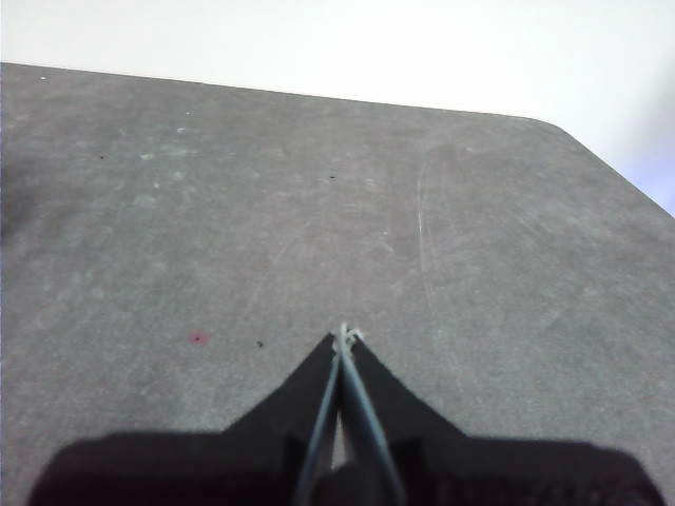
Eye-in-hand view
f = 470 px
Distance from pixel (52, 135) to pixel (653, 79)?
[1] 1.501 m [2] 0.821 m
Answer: [2] 0.821 m
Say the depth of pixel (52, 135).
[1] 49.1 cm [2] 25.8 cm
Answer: [1] 49.1 cm
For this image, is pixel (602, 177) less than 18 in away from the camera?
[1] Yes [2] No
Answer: [2] No
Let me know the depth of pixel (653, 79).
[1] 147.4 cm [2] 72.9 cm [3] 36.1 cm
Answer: [2] 72.9 cm
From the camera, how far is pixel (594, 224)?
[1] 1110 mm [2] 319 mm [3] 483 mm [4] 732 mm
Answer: [3] 483 mm
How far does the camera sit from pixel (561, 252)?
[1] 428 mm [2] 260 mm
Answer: [1] 428 mm
